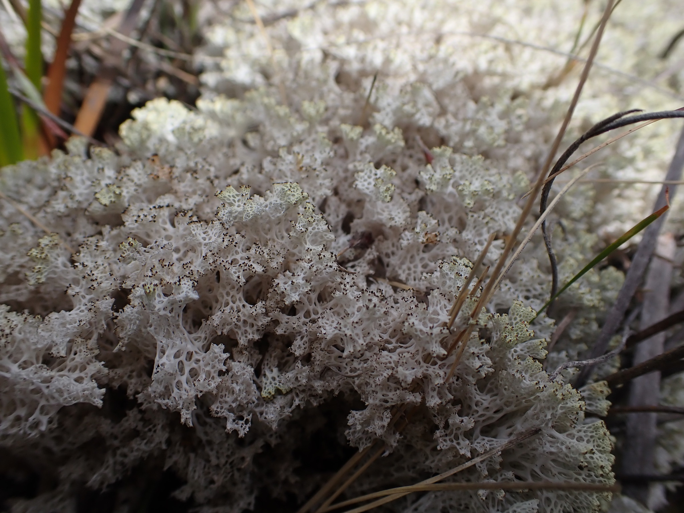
The weathered gray stick at (649,381) is how far from the camera?
By my estimate, the weathered gray stick at (649,381) is 0.08 m from the camera.
The dry grass stem at (542,220) is how far from the weathered gray stick at (649,381)?
Measured point to point, the weathered gray stick at (649,381) and the dry grass stem at (542,220) are 0.03 m apart.
